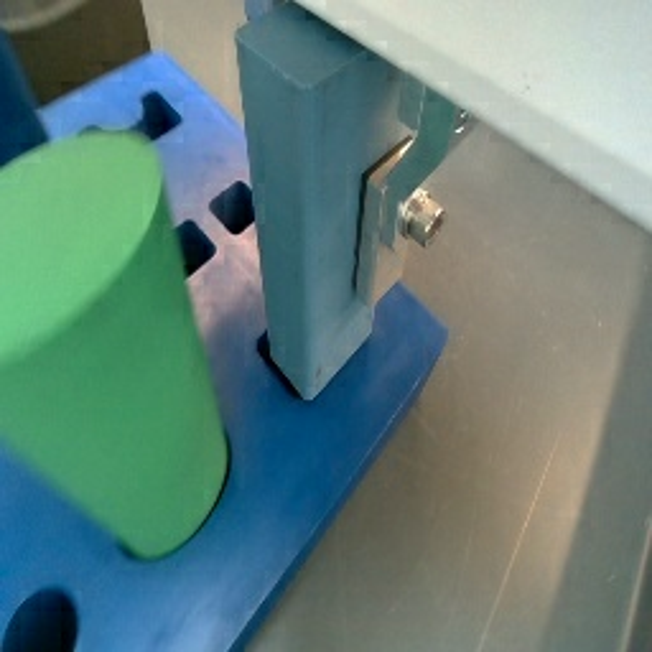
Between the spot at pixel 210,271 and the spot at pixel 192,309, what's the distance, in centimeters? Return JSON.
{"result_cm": 9.8}
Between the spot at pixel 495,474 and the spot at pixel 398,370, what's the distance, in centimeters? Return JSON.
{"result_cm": 8.3}
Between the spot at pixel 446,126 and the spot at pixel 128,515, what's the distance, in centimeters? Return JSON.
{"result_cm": 11.0}
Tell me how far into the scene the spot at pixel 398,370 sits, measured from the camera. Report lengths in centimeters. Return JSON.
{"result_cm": 17.5}
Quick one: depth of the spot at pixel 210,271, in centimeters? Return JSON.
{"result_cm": 18.8}
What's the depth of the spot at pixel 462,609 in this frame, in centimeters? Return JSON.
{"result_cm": 18.3}
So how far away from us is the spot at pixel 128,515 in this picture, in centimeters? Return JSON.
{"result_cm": 10.4}
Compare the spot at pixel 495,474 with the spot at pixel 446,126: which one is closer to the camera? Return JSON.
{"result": "spot at pixel 446,126"}
